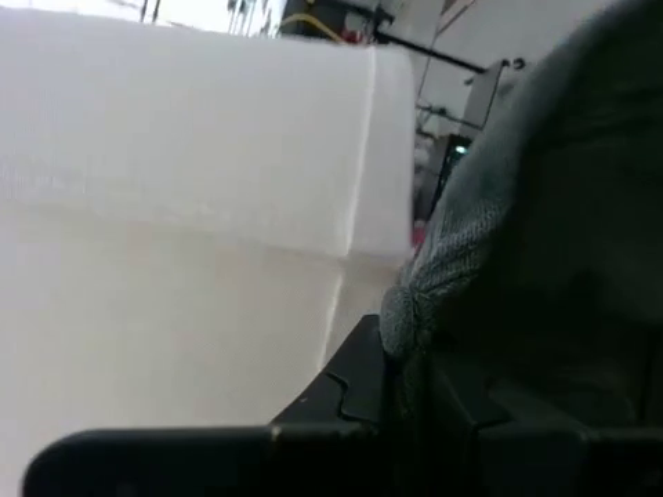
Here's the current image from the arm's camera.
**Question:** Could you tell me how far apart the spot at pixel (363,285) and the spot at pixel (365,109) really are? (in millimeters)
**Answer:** 63 mm

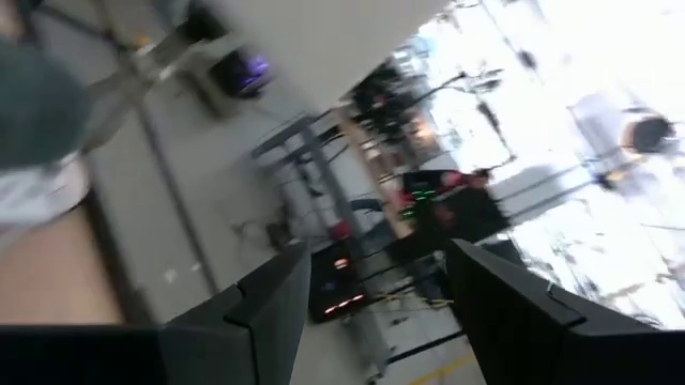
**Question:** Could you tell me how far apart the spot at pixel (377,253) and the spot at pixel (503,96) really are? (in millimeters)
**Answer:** 1995 mm

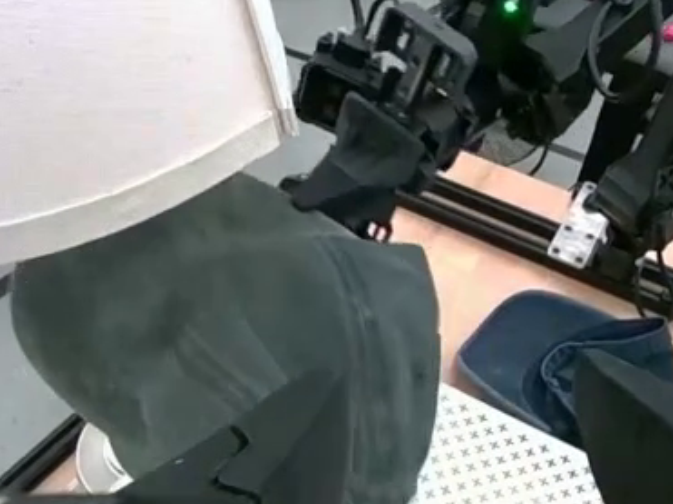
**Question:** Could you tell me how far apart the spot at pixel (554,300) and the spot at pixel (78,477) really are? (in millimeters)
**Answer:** 504 mm

